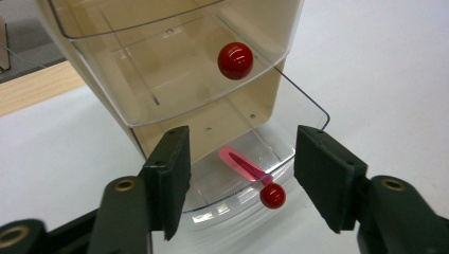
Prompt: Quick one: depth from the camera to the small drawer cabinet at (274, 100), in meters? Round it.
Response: 0.22

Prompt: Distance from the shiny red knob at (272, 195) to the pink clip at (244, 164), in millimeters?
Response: 80

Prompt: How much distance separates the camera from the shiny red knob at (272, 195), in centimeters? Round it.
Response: 15

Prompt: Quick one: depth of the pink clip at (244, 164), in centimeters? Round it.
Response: 23

